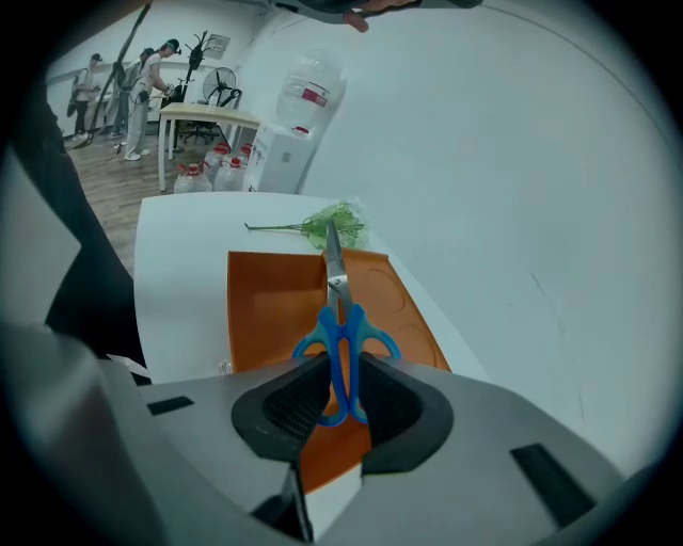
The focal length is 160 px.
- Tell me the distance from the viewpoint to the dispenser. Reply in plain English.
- About 76.9 centimeters from the camera.
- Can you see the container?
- yes
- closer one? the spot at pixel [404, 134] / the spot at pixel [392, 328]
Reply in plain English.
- The spot at pixel [392, 328] is nearer the lens.
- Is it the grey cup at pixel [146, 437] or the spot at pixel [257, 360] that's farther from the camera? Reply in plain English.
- I can't answer that: there isn't a grey cup in the photo.
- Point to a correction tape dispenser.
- I can't answer that: there isn't a correction tape dispenser in the photo.
